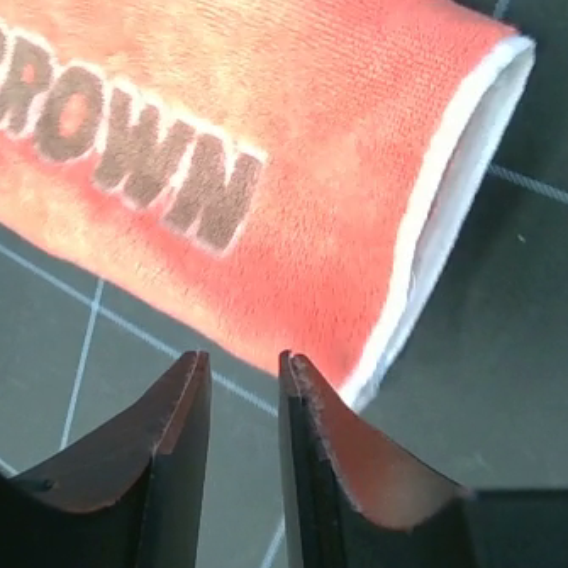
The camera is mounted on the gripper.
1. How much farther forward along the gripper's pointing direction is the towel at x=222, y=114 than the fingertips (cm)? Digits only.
9.4
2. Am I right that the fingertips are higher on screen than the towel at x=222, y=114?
no
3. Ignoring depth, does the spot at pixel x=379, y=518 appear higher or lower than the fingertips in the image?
lower
